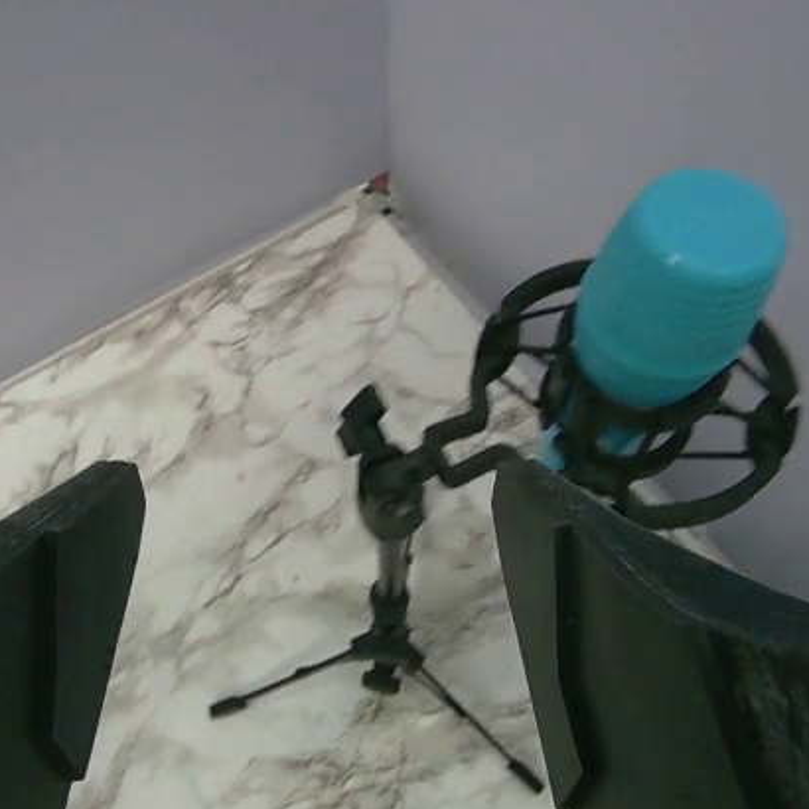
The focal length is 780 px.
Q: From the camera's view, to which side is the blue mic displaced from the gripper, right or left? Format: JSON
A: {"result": "right"}
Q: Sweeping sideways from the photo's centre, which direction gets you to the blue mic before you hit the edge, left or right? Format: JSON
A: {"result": "right"}
